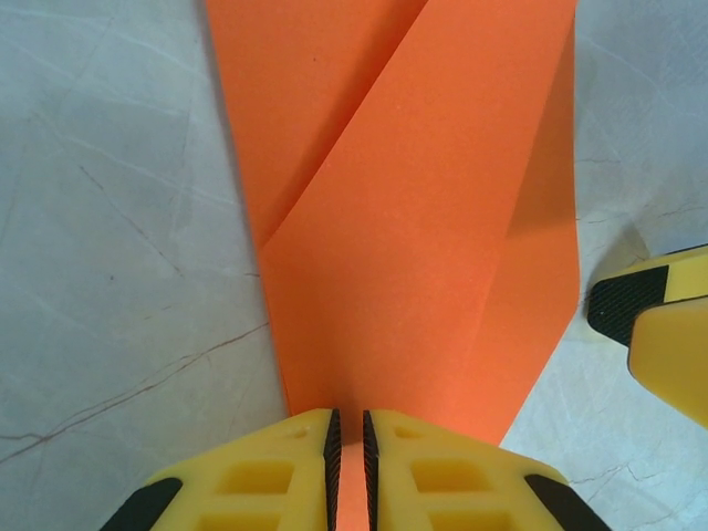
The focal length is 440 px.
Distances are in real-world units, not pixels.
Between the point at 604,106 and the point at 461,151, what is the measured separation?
5.8cm

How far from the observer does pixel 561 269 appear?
0.410 feet

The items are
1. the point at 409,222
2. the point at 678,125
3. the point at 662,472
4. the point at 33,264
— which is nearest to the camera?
the point at 33,264

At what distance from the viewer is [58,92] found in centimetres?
6.3

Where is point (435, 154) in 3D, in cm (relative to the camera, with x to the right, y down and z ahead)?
(1.9, -2.4, 9.4)

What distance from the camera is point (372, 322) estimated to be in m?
0.09

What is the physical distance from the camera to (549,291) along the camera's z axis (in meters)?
0.12

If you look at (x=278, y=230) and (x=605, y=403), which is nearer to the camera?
(x=278, y=230)

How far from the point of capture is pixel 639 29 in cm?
12.4

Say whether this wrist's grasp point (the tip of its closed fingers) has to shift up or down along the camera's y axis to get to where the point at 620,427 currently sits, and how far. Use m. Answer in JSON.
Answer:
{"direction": "down", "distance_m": 0.026}

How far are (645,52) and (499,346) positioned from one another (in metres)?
0.10

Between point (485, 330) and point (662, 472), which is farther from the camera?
point (662, 472)

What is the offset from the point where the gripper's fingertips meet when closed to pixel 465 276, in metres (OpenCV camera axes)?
(0.028, -0.033, 0.012)

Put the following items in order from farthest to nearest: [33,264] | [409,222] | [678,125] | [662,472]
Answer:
[662,472] → [678,125] → [409,222] → [33,264]

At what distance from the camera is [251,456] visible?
69 mm

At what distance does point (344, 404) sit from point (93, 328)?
5.2 centimetres

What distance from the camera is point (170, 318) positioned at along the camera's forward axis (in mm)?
77

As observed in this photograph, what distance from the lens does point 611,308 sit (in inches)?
5.22

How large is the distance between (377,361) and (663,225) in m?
0.12

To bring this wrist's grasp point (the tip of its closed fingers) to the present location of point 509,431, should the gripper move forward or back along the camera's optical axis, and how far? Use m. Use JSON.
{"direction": "forward", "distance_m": 0.038}

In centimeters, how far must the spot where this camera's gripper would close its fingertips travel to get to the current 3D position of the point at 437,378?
2.7

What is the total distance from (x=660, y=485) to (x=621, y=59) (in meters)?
0.18

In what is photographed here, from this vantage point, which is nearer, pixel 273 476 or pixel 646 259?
pixel 273 476

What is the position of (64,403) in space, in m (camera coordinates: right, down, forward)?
(-0.047, 0.023, 0.071)

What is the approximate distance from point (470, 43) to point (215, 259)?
0.231 ft

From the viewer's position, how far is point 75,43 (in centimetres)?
6.3

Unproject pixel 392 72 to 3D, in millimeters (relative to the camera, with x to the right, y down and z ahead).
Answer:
(9, -39, 86)
